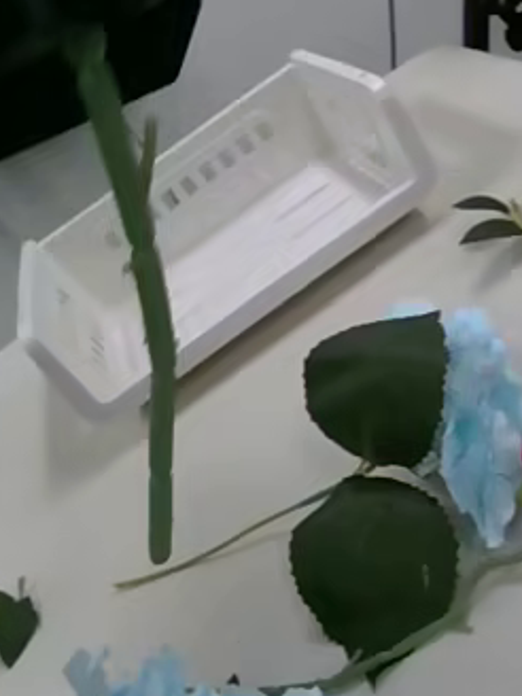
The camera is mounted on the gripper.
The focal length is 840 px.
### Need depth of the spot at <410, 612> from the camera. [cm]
42.1 cm

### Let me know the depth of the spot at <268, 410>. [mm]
635 mm

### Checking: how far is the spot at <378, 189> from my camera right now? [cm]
78.3 cm

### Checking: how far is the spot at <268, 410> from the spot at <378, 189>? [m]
0.269 m

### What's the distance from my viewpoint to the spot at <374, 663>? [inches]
16.2 in

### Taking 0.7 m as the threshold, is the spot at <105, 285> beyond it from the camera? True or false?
true

